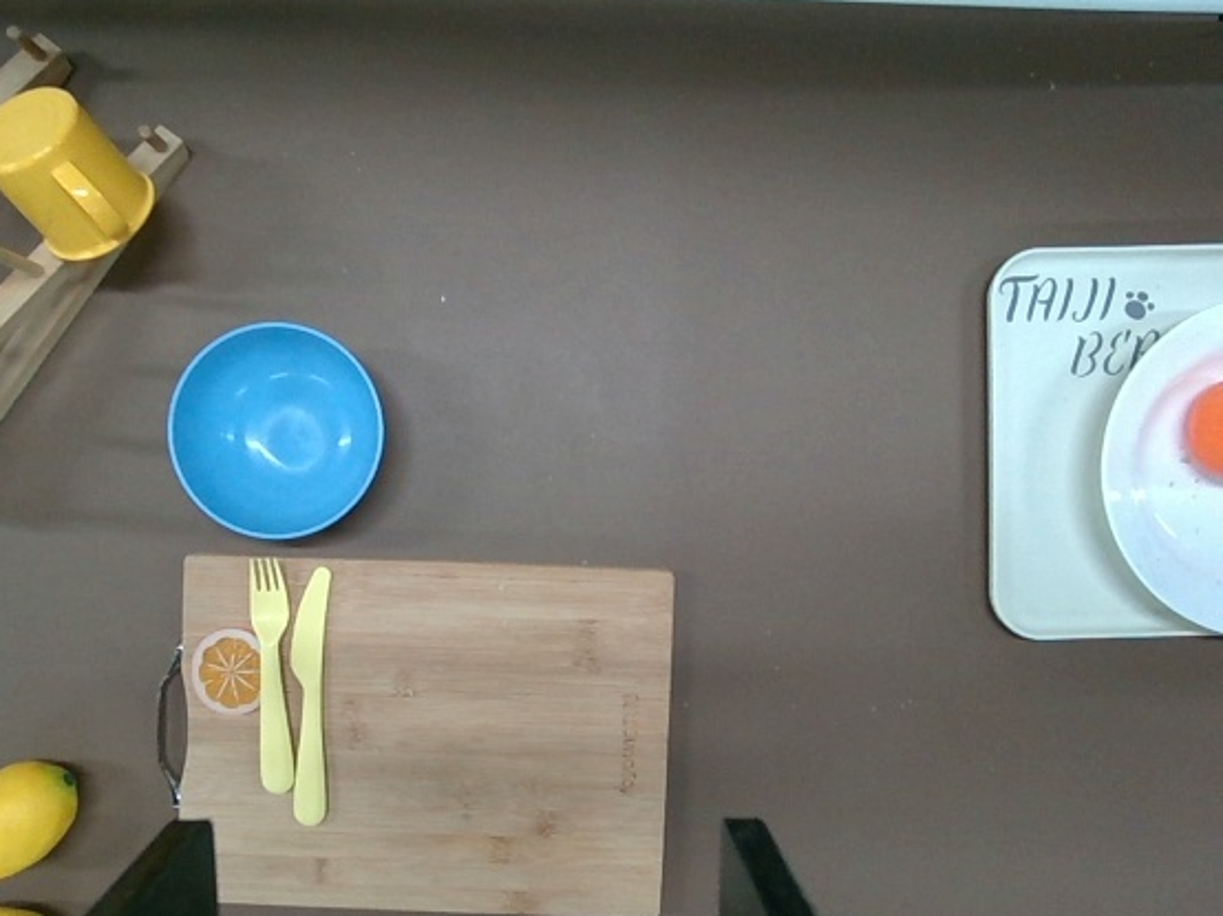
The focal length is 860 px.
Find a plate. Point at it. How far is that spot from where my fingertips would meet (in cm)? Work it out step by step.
Where the fingertips would meet: at (469, 838), depth ≈ 16.4 cm
Plate: at (1157, 508), depth ≈ 58.5 cm
Ahead = object depth - fingertip depth = 58.5 - 16.4 = 42.1 cm
Right of the fingertips ≈ 44.8 cm
Down from the fingertips ≈ -6.7 cm
Straight-line distance = √(ahead² + right² + down²) = √(42.1² + 44.8² + (-6.7)²) = 61.8 cm
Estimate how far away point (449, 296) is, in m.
0.586
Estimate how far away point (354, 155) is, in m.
0.584
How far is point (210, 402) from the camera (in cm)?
55.0
